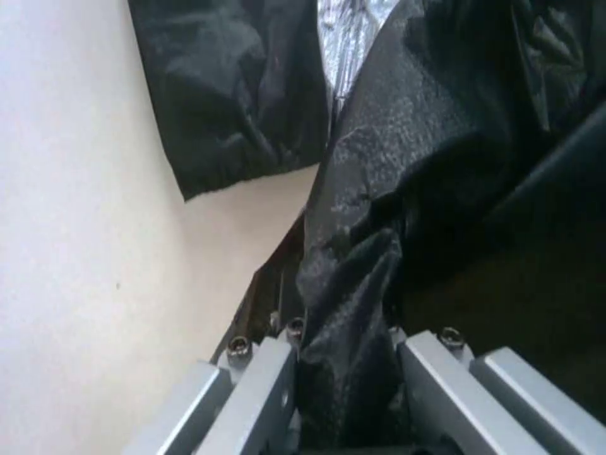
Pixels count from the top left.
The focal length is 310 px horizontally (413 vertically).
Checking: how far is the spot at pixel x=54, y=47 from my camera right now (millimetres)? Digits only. 294
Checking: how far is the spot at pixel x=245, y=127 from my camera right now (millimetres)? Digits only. 328
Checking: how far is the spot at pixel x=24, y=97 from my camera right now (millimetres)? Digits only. 298
